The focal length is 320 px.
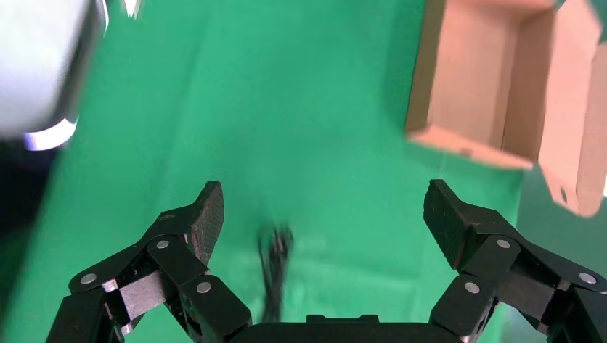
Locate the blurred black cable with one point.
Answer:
(274, 268)

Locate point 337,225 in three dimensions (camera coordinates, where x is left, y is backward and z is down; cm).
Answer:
(-4.3, -39.2, 6.7)

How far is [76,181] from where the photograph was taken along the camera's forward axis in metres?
0.308

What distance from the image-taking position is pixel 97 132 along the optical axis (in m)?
0.316

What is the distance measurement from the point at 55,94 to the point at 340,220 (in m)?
0.329

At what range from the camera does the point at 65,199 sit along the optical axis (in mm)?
305

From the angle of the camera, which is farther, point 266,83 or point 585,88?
point 585,88

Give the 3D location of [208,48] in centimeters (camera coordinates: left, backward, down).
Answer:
(10.6, -35.2, -13.6)

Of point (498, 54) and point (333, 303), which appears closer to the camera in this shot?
point (333, 303)

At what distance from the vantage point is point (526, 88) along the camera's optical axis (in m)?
0.454

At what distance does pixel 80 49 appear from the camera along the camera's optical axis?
12.39 inches

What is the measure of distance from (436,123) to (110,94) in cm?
39.8

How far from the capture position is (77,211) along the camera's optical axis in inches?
12.11

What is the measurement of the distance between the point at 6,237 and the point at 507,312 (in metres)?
0.612

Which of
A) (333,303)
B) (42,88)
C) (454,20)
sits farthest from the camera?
(454,20)

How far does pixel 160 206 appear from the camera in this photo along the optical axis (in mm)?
331

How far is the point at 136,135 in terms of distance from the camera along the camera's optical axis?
0.326m

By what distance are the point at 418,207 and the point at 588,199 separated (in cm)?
32.9
